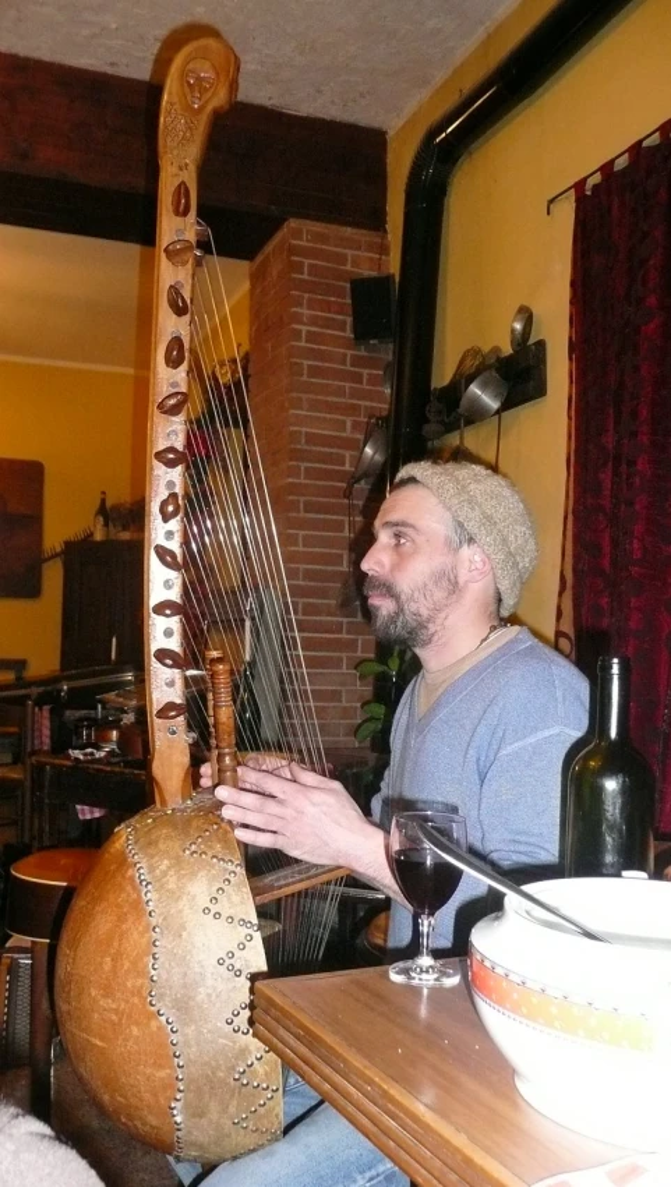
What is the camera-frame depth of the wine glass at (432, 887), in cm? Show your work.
Edges: (426, 809), (426, 986)
Actual span across the view ≈ 18.7 cm
Span in the image = 986 - 809 = 177 px
Focal length ≈ 1000 px
Distance = focal length · actual span / span in the image = 1000 · 18.7 / 177 = 105.6 cm
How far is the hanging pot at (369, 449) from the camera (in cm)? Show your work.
Edges: (386, 416), (349, 491)
Actual span across the view ≈ 29.6 cm
Span in the image = √((386 - 349)² + (491 - 416)²) = 84 px
Distance = focal length · actual span / span in the image = 1000 · 29.6 / 84 = 352.4 cm
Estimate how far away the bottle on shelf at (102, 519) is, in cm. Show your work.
Edges: (101, 492), (100, 540)
Actual span across the view ≈ 31.3 cm
Span in the image = √((101 - 100)² + (540 - 492)²) = 48 px
Distance = focal length · actual span / span in the image = 1000 · 31.3 / 48 = 652.1 cm
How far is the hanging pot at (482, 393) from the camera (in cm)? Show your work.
Edges: (461, 418), (502, 378)
Actual span across the view ≈ 16.8 cm
Span in the image = √((502 - 461)² + (418 - 378)²) = 57 px
Distance = focal length · actual span / span in the image = 1000 · 16.8 / 57 = 294.7 cm
